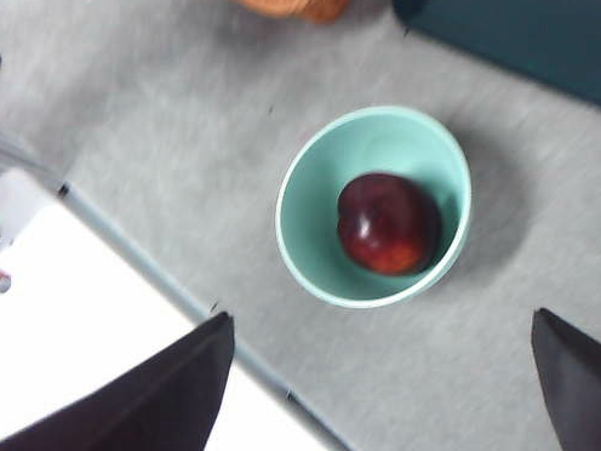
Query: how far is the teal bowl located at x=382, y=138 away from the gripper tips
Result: 22.9 centimeters
